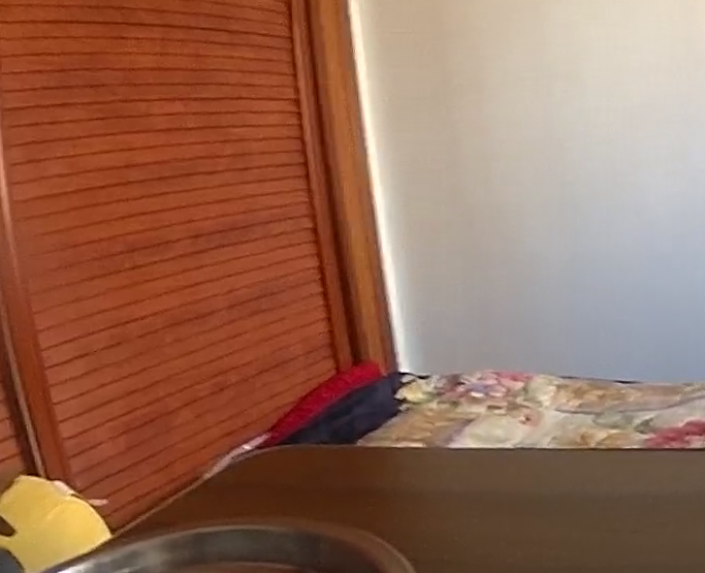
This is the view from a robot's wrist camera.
Input: Which of point (401, 514) and point (54, 446) is at the front, depth-wise?
Output: Point (401, 514) is closer to the camera.
Input: Give the 3D distance separating point (54, 446) and point (449, 167).
Output: It's about 1.71 m.
Input: quick q: point (49, 468) under 0.4 m from the cam? (yes/no)
Output: no
Input: What's the camera depth reading for point (456, 231)?
Output: That's 2.44 m.
Input: Tell me the distance between the camera and point (449, 167).
Output: Close to 2.42 m.
